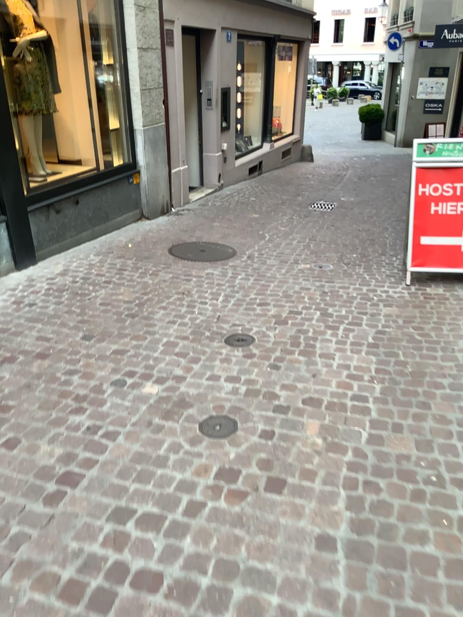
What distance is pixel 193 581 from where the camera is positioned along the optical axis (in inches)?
66.0

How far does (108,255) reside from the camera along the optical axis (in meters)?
4.91

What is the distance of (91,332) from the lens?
3.41 m

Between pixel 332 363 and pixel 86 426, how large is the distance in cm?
143

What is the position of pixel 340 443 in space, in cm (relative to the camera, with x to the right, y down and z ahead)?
(50, 65, 233)

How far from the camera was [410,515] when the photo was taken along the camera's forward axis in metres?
1.93

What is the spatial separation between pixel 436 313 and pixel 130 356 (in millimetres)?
2157

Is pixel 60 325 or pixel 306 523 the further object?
pixel 60 325

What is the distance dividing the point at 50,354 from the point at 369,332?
80.1 inches

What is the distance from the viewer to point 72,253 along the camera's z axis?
4.91m

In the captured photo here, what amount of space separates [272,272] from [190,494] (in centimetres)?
282

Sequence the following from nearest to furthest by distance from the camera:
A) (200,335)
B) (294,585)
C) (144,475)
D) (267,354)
(294,585), (144,475), (267,354), (200,335)

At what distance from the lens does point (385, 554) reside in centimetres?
177

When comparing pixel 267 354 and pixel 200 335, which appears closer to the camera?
pixel 267 354

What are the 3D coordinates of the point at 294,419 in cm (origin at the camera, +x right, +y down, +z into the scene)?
(31, 58, 252)

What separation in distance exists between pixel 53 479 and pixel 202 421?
0.74m

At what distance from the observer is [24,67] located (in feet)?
14.5

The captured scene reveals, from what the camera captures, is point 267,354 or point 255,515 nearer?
point 255,515

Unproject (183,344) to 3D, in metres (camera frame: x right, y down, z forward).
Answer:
(-0.30, 0.28, 3.29)

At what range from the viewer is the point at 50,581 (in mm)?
1677

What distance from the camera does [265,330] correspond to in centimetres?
348

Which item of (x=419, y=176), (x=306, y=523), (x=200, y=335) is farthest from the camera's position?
(x=419, y=176)

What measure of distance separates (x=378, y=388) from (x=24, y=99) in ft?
12.6
